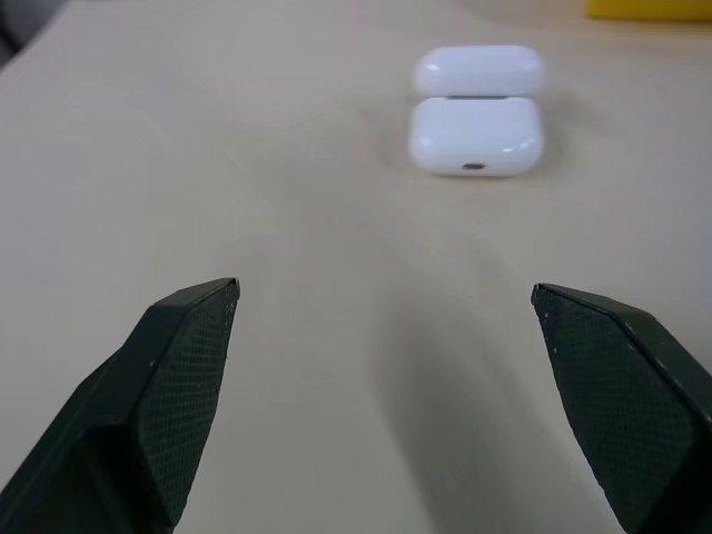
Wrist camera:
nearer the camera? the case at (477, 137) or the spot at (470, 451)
the spot at (470, 451)
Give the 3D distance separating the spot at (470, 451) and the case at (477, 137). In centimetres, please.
11.1 cm
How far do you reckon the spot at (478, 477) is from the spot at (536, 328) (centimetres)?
4.2 cm
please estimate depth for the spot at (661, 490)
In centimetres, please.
6.0 cm
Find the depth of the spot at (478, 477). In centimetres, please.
10.1 cm
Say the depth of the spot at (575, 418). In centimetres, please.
7.9 cm
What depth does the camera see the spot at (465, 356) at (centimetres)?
11.9 cm
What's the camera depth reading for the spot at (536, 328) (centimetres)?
11.9 cm
